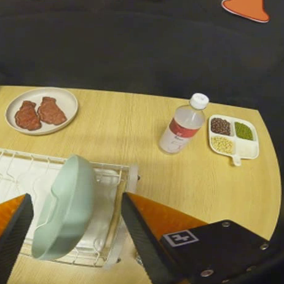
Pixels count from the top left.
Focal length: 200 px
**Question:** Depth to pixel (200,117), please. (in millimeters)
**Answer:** About 367 millimeters.

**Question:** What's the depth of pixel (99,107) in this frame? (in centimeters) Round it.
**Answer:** It's about 52 centimeters away.

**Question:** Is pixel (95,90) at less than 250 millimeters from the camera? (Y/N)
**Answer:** N

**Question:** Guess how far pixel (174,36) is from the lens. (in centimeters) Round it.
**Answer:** Depth: 48 centimeters.

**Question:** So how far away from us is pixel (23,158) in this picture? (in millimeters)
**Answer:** 381 millimeters.

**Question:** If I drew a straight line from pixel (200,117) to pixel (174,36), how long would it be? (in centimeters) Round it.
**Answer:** Somewhere around 26 centimeters.

